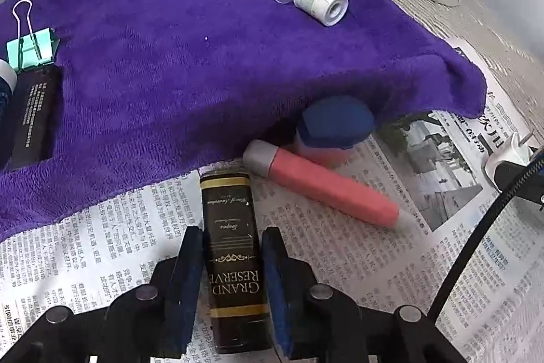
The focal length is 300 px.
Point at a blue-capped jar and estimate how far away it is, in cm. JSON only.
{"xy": [332, 127], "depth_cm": 11.7}
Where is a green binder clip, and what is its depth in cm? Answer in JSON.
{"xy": [33, 49], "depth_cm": 17.0}
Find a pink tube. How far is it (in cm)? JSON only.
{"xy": [320, 183], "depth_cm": 12.6}
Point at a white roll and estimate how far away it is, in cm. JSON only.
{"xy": [320, 0], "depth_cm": 18.0}
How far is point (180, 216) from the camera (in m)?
0.132
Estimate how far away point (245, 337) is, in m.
0.099
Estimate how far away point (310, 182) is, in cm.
12.7
